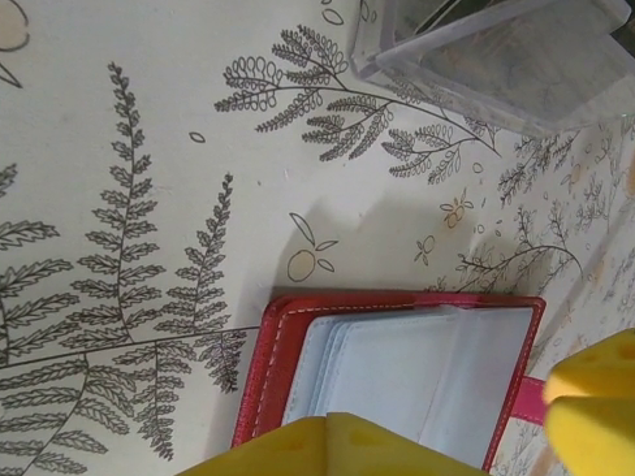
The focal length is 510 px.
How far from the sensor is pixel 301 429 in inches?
3.27

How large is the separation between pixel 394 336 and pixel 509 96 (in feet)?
0.249

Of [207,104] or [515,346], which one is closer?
[207,104]

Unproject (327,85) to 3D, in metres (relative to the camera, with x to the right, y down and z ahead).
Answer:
(0.002, -0.033, 0.110)

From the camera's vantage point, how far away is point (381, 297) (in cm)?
14.0

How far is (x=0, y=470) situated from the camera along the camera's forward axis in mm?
83

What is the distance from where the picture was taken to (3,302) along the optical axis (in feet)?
0.251

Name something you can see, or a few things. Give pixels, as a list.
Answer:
- clear plastic box [509, 53]

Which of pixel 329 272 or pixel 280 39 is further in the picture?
pixel 329 272

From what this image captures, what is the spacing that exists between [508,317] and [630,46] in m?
0.098

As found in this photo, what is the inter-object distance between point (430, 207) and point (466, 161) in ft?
0.068

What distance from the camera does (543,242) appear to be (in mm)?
219

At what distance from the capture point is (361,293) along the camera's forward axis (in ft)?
0.448

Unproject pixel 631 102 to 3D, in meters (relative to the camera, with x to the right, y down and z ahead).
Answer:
(0.093, -0.040, 0.150)

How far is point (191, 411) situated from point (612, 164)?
24.1cm

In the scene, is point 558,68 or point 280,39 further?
point 558,68

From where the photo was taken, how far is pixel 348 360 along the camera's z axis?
0.124 m

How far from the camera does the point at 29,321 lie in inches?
3.15
